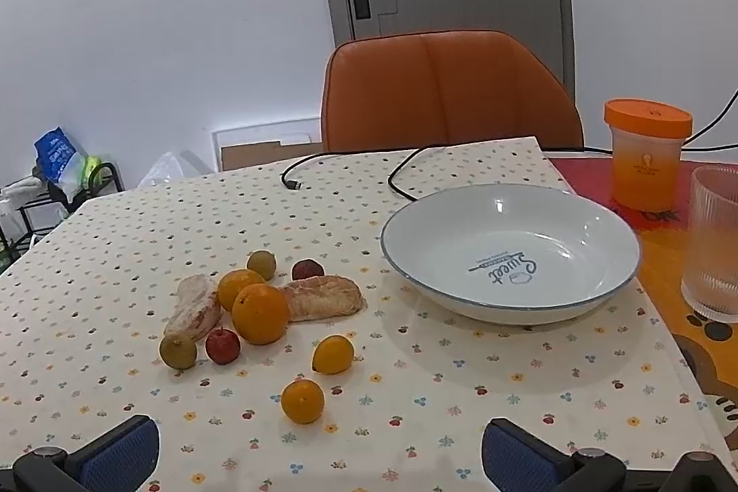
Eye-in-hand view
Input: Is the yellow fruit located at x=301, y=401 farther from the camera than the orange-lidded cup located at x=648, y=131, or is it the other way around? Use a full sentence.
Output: Of the two, the yellow fruit located at x=301, y=401 and the orange-lidded cup located at x=648, y=131, the farther is the orange-lidded cup.
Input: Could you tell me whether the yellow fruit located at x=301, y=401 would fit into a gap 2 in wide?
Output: Yep
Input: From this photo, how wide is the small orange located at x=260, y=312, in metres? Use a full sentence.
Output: The width across the small orange located at x=260, y=312 works out to 0.039 m.
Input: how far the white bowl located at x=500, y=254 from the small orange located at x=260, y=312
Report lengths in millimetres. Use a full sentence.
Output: The white bowl located at x=500, y=254 and the small orange located at x=260, y=312 sit about 206 mm from each other.
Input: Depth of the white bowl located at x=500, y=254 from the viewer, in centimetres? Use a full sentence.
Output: Measured from the camera, the white bowl located at x=500, y=254 is 40.1 cm away.
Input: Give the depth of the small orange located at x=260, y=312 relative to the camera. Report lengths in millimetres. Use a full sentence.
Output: The range from the camera to the small orange located at x=260, y=312 is 339 mm.
